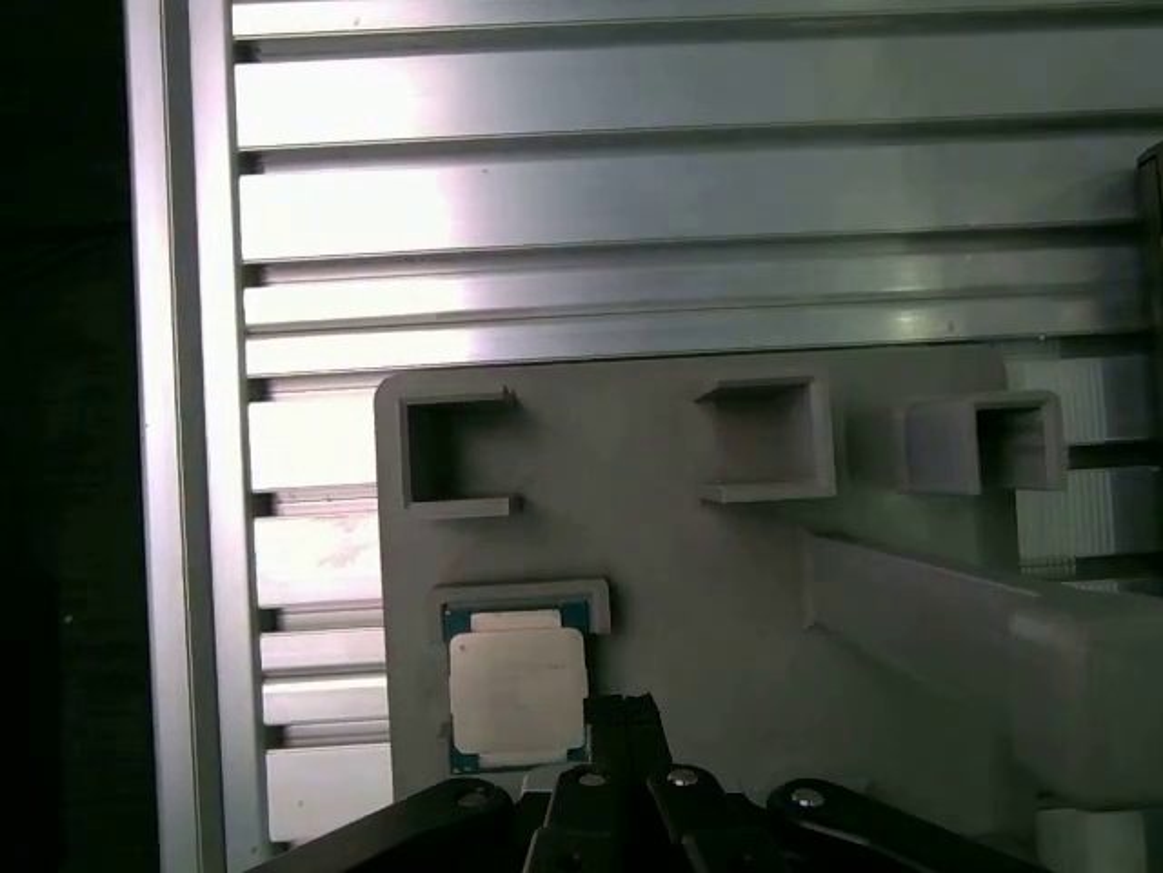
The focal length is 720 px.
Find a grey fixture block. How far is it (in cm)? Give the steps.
Position in the image: (958, 428)
Edge pixels: (898, 450), (1062, 437)
Size in pixels = sqrt((1062 - 898)**2 + (450 - 437)**2) = 165 px
Actual size ~ 4.8 cm
Distance = focal length * actual size / size in pixels = 720 * 4.8 / 165 = 20.9 cm
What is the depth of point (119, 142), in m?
1.057
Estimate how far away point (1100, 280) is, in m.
0.256
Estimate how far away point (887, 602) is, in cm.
18.5
